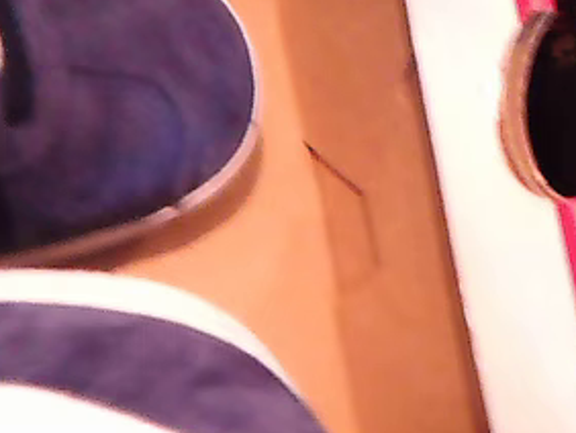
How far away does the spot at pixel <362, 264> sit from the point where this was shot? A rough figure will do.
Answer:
around 0.28 m
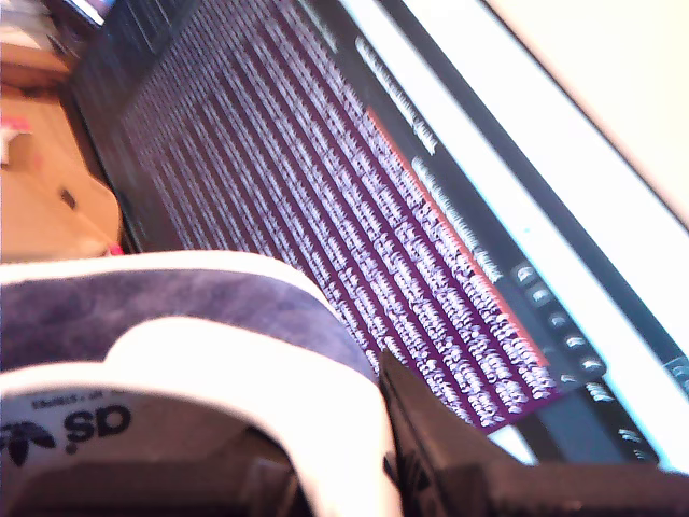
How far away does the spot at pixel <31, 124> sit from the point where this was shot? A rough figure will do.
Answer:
around 0.58 m
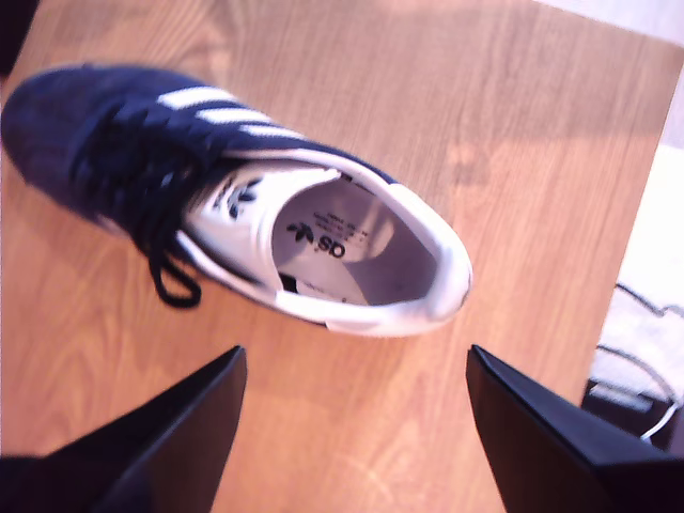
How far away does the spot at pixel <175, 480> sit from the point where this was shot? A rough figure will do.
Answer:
around 0.09 m
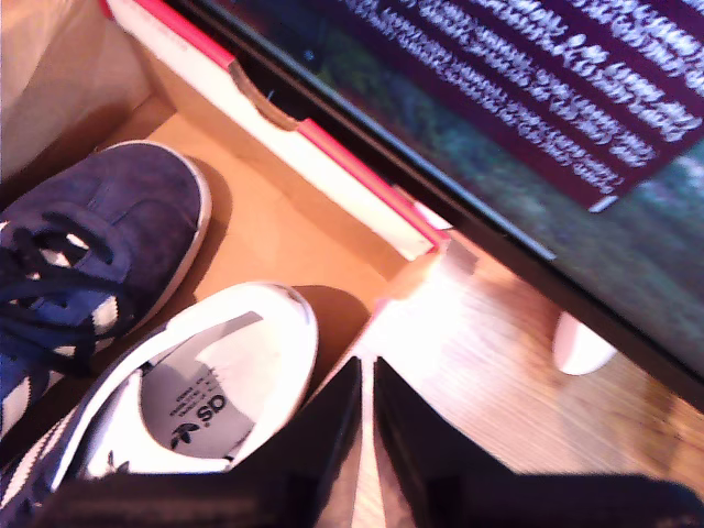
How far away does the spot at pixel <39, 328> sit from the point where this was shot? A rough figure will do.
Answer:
around 0.23 m
